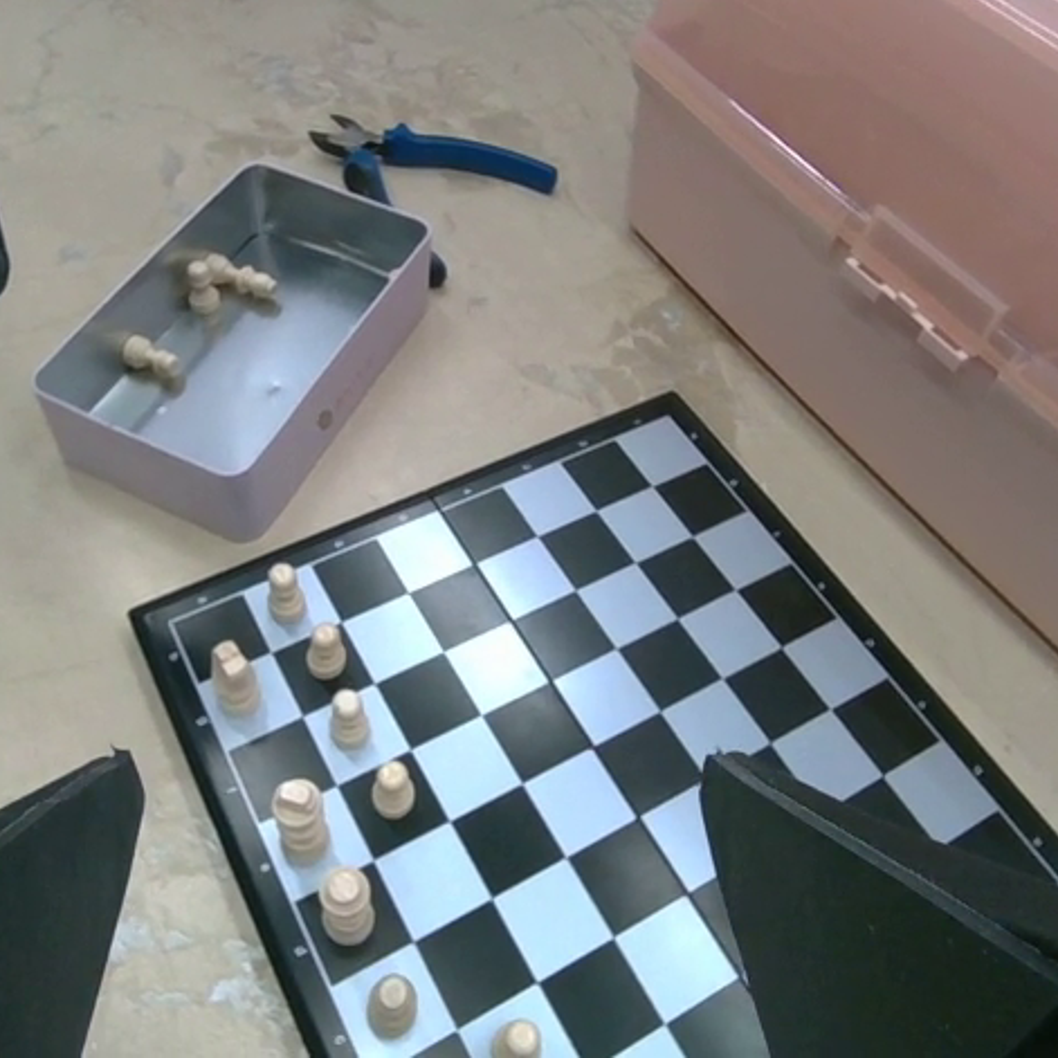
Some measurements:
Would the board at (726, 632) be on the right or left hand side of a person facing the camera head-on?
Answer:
Left
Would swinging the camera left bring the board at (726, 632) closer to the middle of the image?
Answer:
No
